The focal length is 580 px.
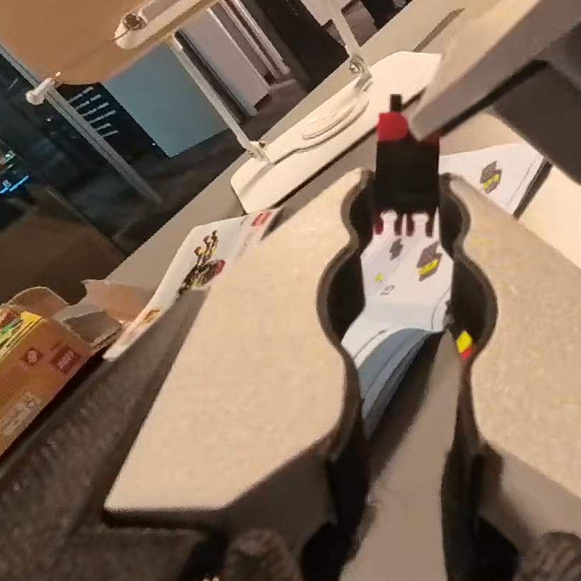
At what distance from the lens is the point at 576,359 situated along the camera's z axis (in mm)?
77

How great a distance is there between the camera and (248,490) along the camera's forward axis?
0.070 metres

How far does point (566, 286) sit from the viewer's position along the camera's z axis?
0.089 meters

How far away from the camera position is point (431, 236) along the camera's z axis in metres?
0.301

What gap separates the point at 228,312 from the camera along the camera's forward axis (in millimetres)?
95

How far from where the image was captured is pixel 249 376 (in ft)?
0.275

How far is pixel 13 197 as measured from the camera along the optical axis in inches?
173.89

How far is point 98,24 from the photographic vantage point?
0.457 metres
